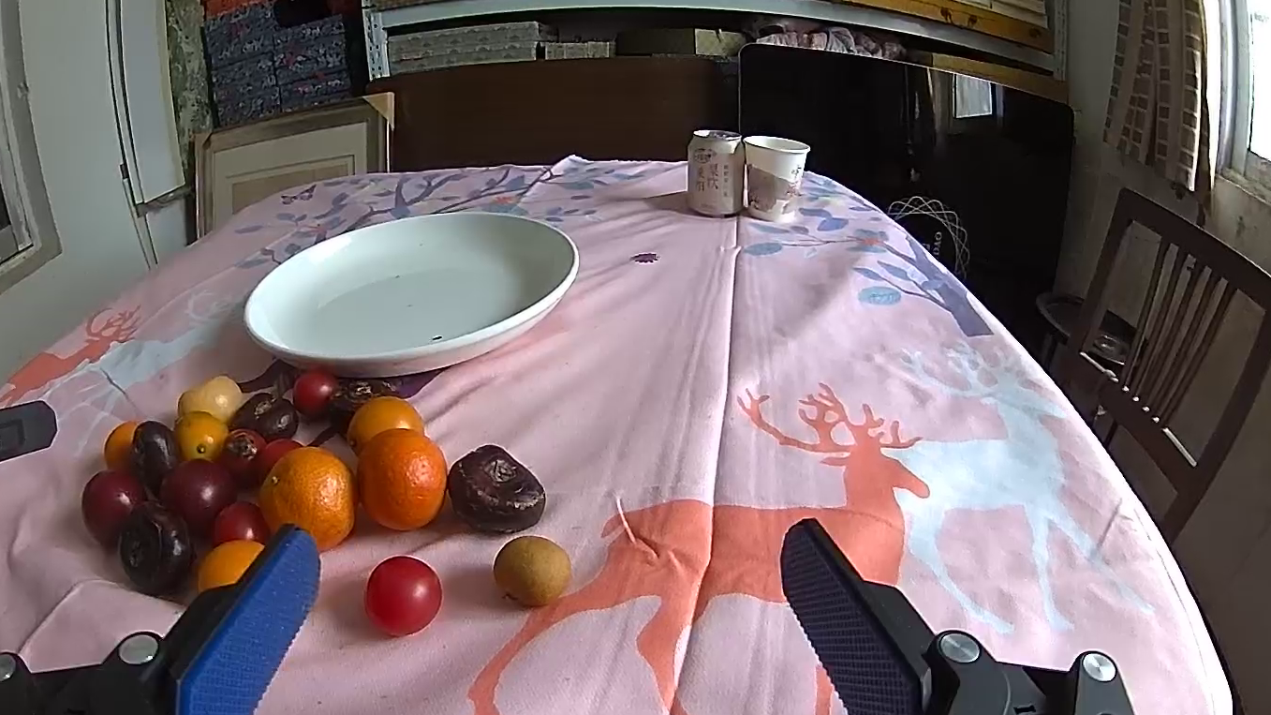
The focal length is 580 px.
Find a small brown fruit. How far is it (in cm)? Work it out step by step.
Pixel: (533, 572)
Endpoints: (497, 553), (567, 588)
Apparent size = sqrt((567 - 497)^2 + (588 - 553)^2) = 78 px
Real size ≈ 3.0 cm
Depth = focal length * real size / apparent size = 580 * 3.0 / 78 = 22.3 cm
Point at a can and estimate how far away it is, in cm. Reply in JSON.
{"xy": [716, 173], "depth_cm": 58.7}
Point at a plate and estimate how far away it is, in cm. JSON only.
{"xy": [413, 293], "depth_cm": 45.4}
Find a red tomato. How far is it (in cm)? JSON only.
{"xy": [403, 595], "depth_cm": 19.4}
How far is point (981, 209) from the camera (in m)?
1.123
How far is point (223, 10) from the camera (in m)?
1.324
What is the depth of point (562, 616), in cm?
20.3
